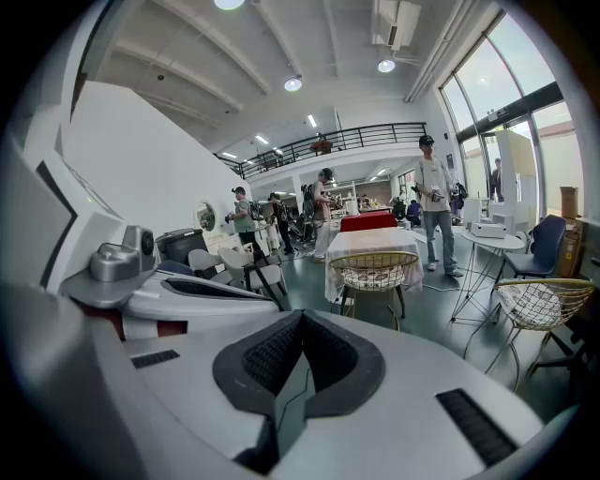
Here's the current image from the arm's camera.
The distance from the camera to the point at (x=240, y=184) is 382.4 centimeters.
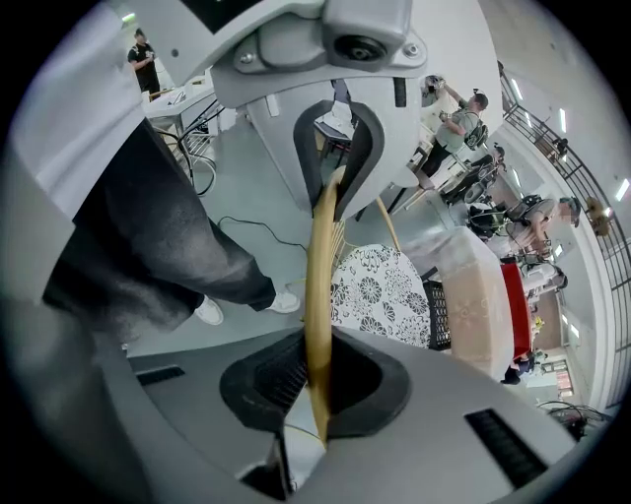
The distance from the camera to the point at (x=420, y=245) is 62.6 centimeters.
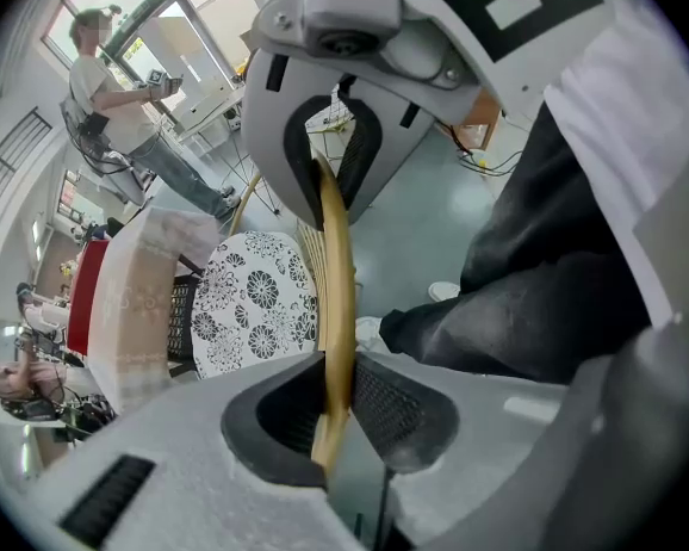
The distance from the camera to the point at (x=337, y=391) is 9.5 centimeters.
